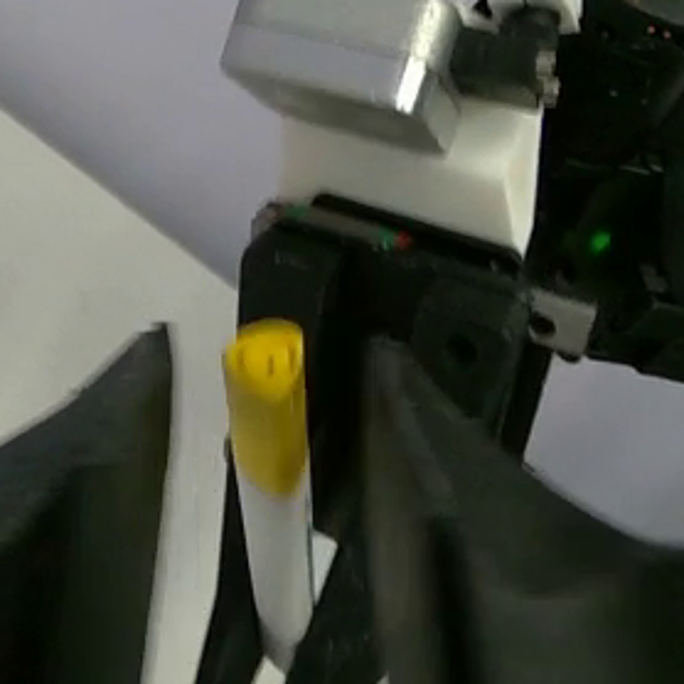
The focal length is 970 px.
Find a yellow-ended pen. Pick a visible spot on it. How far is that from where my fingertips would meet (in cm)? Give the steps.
Where the fingertips would meet: pixel (272, 357), depth ≈ 14.9 cm
Yellow-ended pen: pixel (262, 365), depth ≈ 14.0 cm
Forward = object depth - fingertip depth = 14.0 - 14.9 = -0.9 cm
Right of the fingertips ≈ -0.1 cm
Down from the fingertips ≈ 0.0 cm
Straight-line distance = √(forward² + right² + down²) = √((-0.9)² + (-0.1)² + 0.0²) = 0.9 cm
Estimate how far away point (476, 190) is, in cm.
20.9
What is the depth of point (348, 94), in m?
0.177
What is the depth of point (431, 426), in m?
0.106
